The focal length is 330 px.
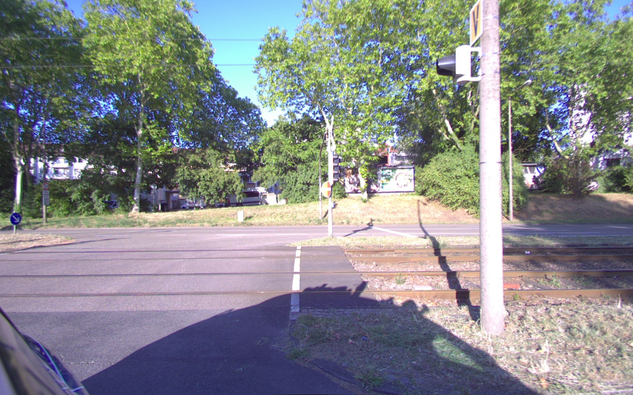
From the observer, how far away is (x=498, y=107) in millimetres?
3394

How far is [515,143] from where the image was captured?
39916mm

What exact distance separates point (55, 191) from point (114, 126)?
1021cm

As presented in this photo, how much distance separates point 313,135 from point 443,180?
13670mm

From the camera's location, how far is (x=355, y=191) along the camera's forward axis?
118 feet

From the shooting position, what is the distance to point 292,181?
35.3 m

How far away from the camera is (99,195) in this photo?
33349mm

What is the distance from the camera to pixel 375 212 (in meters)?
28.4

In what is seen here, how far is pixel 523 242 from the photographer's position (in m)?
11.3

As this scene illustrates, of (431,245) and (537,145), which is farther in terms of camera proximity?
(537,145)

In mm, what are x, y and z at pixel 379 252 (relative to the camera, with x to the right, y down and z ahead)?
(2102, 1703, 10186)

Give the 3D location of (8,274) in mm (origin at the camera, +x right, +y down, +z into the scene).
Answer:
(-6455, 1615, 7010)

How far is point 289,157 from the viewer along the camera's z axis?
34567mm

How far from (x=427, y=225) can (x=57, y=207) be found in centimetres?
3622

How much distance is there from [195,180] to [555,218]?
3157 centimetres

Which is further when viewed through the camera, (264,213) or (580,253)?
(264,213)

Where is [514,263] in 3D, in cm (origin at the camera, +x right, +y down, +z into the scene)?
(520, 168, 844)

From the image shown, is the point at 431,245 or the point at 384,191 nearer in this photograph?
the point at 431,245

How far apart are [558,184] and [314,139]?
25.9 m

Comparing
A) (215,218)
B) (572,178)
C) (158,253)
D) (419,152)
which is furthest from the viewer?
(419,152)

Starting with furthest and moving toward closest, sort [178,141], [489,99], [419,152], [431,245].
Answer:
[419,152], [178,141], [431,245], [489,99]

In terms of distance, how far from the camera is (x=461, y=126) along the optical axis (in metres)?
34.8

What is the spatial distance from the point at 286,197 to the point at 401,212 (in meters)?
13.1
